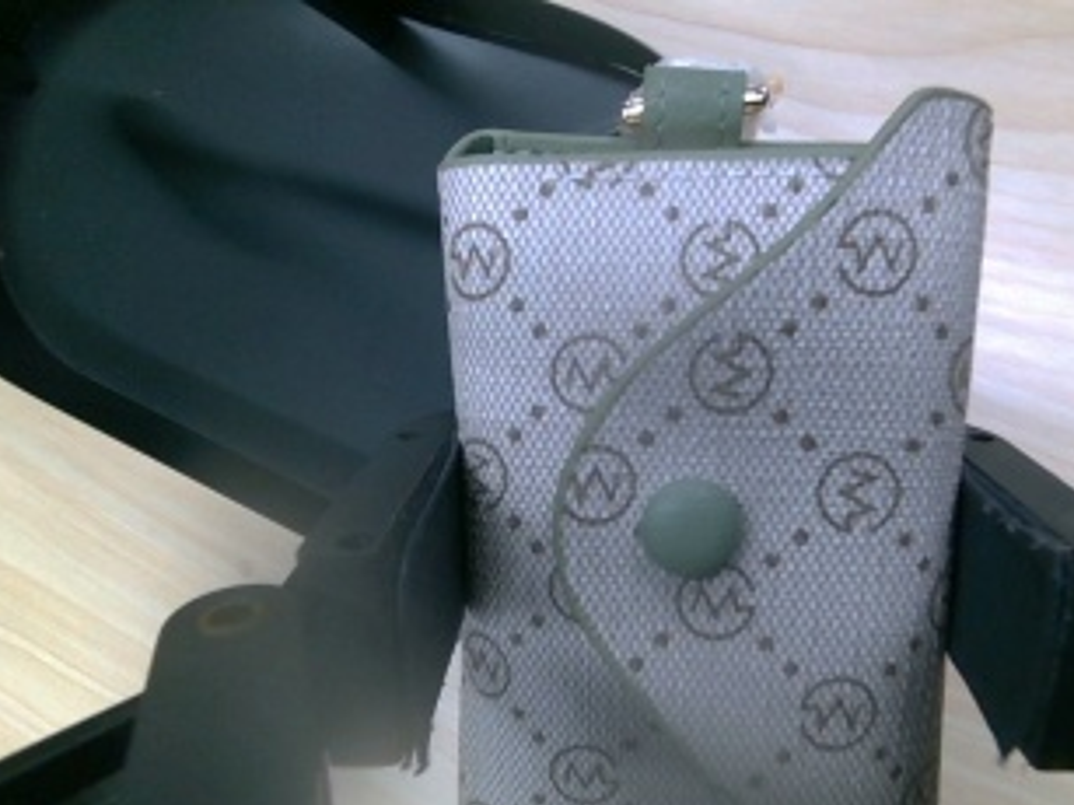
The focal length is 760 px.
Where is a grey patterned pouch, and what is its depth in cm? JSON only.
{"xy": [718, 509], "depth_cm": 6.9}
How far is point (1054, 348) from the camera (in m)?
0.182
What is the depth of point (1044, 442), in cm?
18.3
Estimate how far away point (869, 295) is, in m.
0.065
